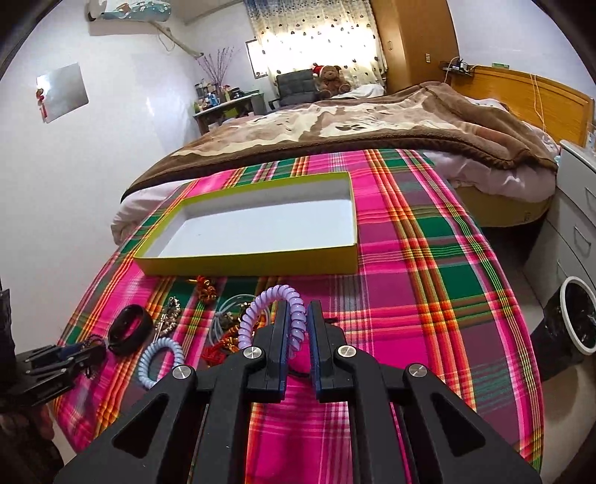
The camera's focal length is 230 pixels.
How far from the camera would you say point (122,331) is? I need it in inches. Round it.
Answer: I'd estimate 8 in.
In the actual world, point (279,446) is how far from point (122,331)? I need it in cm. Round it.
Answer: That's roughly 21 cm.
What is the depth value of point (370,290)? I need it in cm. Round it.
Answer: 18 cm.
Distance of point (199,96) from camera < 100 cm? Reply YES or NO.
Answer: NO
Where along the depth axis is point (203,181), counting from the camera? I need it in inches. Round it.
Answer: About 19 in from the camera.
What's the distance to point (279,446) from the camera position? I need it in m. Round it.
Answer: Close to 0.10 m.
